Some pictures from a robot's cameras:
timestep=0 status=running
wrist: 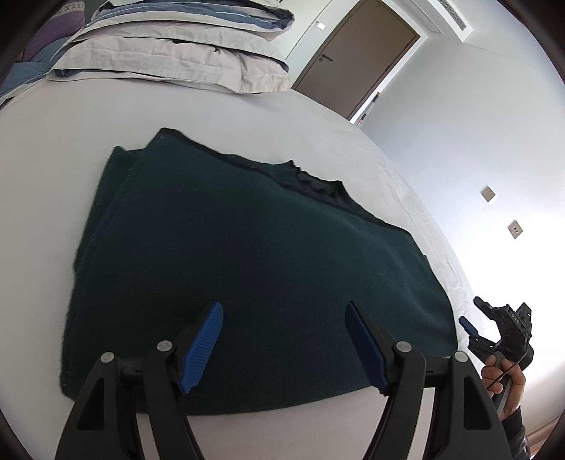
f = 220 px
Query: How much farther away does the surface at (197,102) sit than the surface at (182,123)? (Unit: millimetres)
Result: 65
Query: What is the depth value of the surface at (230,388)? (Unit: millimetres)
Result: 102
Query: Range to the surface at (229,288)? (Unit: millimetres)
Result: 138
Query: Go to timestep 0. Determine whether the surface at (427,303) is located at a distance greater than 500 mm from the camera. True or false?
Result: False
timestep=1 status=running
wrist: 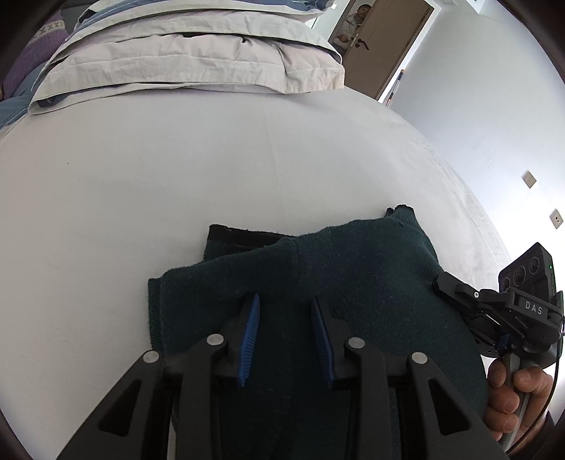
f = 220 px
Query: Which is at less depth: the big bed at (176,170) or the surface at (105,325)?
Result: surface at (105,325)
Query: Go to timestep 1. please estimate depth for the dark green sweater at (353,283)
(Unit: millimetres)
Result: 133
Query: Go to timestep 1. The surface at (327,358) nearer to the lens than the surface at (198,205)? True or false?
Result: True
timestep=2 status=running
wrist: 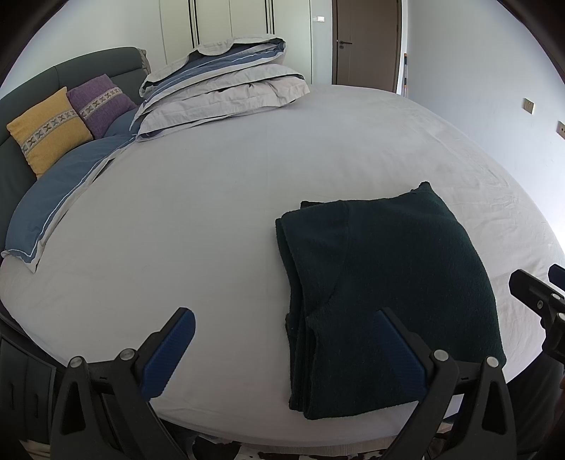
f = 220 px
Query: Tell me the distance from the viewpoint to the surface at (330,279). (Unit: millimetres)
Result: 187
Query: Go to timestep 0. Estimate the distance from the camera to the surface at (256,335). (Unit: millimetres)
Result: 129
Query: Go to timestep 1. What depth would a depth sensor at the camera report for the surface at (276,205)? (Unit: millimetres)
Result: 178
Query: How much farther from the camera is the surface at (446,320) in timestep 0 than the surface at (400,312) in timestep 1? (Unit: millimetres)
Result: 135
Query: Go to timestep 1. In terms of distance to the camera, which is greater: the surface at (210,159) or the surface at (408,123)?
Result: surface at (408,123)
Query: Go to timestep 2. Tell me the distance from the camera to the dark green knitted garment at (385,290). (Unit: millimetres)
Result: 175
